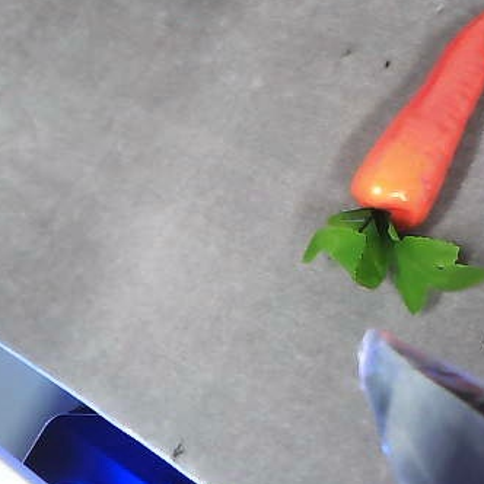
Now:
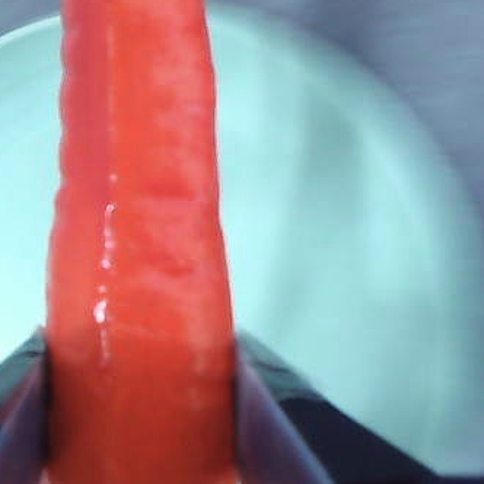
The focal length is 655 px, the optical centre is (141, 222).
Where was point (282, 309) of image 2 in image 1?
[190, 113]
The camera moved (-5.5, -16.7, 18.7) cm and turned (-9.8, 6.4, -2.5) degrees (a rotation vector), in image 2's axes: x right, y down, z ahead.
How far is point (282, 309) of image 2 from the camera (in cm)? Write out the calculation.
In image 1: (190, 113)
Lens distortion: small
Corrected for the turn = (190, 113) rotated by (9.8, -6.4, 2.5) degrees = (125, -6)
Shift in y = -6 - 309 = -315 px
Pixels from centre = -6 - 222 = -228 px
Depth = (focal length * move down - pixels from centre * move ahead) / shift = (655 * (-16.7) - (-228) * 18.7) / (-315) = (-10938.5 - (-4263.6)) / (-315) = -6674.9 / (-315) = 21.2 cm
